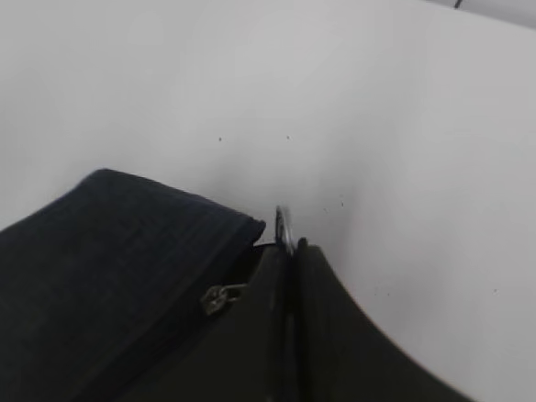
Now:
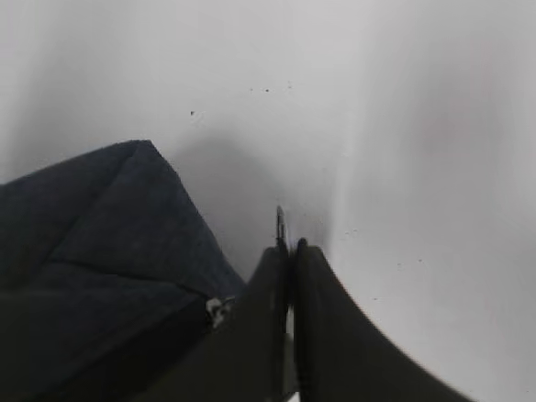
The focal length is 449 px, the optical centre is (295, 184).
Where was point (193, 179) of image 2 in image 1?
[221, 194]
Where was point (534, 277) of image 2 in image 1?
[482, 324]
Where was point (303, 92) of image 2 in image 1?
[326, 146]
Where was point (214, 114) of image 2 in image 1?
[249, 145]
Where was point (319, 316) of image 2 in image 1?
on the gripper
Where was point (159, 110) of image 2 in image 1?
[200, 131]
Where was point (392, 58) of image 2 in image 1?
[398, 138]
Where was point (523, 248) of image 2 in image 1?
[476, 300]
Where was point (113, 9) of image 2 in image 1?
[172, 38]
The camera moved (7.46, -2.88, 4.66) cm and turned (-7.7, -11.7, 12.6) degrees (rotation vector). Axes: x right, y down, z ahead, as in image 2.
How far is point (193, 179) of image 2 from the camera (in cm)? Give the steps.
Match in image 1: (221, 194)
Lens distortion: small
With the camera's turn undone = (221, 194) rotated by (7.7, 11.7, -12.6) degrees = (310, 140)
Shift in x = 310 − 193 = 117 px
Pixels from centre = 310 − 295 = 15 px
Depth = (focal length × move right − pixels from centre × move ahead) ÷ shift = (449 × 7.46 − 15 × 4.66) ÷ 117 = (3349.54 − 69.9) ÷ 117 = 3279.64 ÷ 117 = 28.0 cm
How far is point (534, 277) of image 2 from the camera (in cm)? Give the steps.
Match in image 1: (482, 324)
Lens distortion: small
With the camera's turn undone = (482, 324) rotated by (7.7, 11.7, -12.6) degrees = (617, 215)
Shift in x = 617 − 534 = 83 px
Pixels from centre = 617 − 295 = 322 px
Depth = (focal length × move right − pixels from centre × move ahead) ÷ shift = (449 × 7.46 − 322 × 4.66) ÷ 83 = (3349.54 − 1500.52) ÷ 83 = 1849.02 ÷ 83 = 22.3 cm
